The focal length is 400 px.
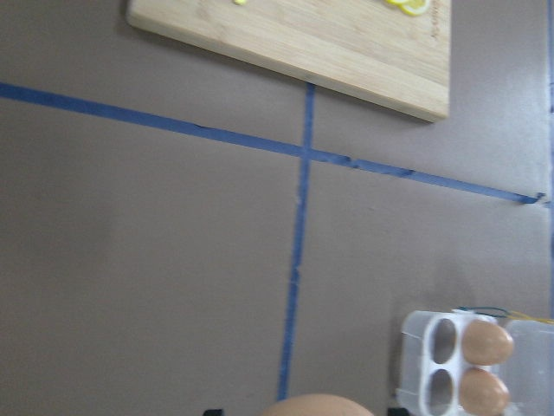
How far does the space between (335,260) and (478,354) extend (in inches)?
6.55

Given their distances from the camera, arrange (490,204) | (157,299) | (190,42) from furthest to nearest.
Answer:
(490,204), (190,42), (157,299)

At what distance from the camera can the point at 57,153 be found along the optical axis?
26.9 centimetres

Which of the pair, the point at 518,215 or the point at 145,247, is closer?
the point at 145,247

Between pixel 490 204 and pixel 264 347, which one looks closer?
pixel 264 347

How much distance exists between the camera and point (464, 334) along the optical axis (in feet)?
1.276

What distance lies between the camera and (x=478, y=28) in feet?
1.651

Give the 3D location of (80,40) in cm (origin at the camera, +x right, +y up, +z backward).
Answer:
(-13.8, 12.0, -28.3)

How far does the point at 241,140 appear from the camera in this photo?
334 mm

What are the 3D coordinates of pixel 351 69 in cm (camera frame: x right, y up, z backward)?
(6.8, 13.1, -37.5)

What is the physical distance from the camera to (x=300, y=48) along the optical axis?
35.1 cm

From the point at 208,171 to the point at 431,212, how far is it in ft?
0.820

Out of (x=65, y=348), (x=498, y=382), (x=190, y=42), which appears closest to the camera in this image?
(x=65, y=348)

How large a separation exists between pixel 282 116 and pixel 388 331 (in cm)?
22.7

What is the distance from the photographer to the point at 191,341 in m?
0.299

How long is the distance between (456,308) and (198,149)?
12.70 inches

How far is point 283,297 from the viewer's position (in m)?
0.339

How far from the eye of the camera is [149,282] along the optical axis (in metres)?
0.289

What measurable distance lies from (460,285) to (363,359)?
0.152m

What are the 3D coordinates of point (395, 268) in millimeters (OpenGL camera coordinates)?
(117, -57, -401)

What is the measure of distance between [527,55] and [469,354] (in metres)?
0.420

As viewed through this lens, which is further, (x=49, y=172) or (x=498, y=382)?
(x=498, y=382)

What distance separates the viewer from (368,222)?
390mm
